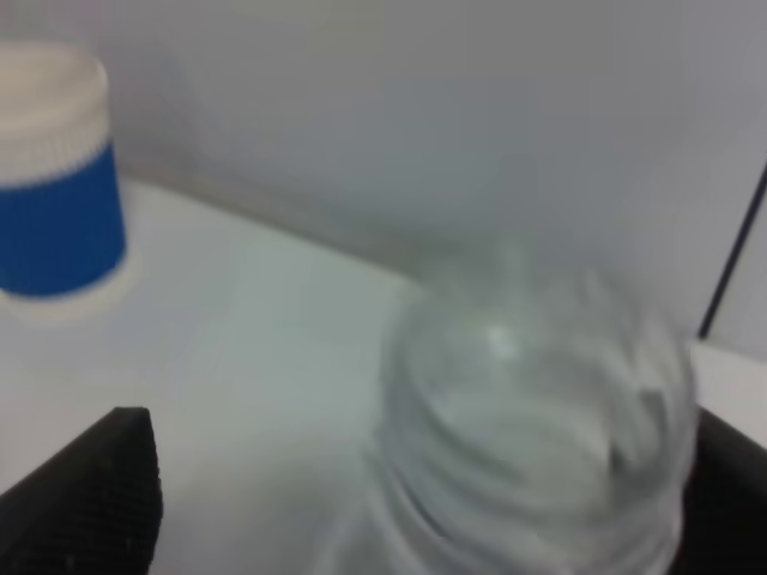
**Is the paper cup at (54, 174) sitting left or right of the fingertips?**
left

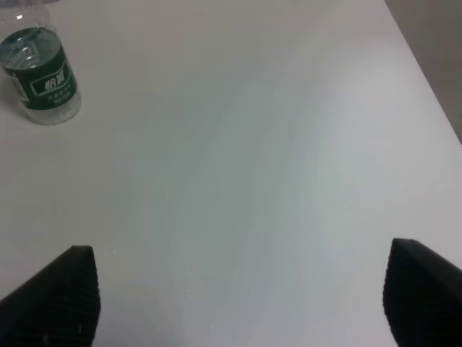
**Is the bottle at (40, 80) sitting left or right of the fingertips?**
left

